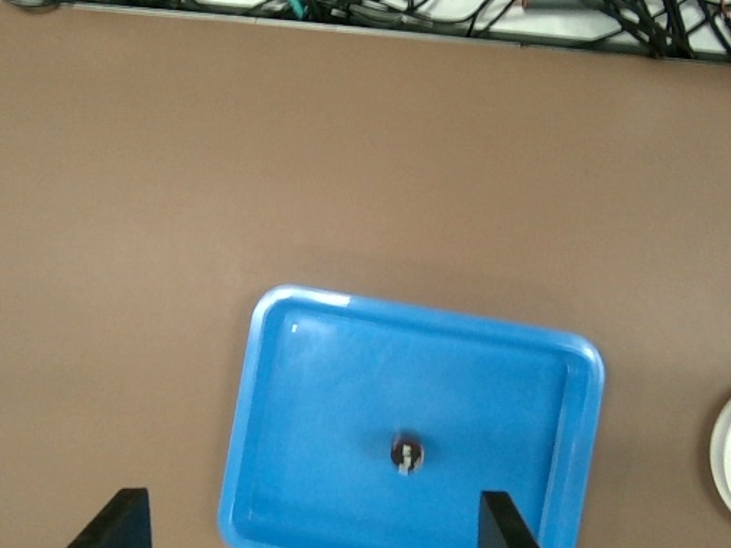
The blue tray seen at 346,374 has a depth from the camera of 22.0 in.
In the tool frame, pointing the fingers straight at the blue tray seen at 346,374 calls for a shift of 0.3 in right and 1.5 in down.
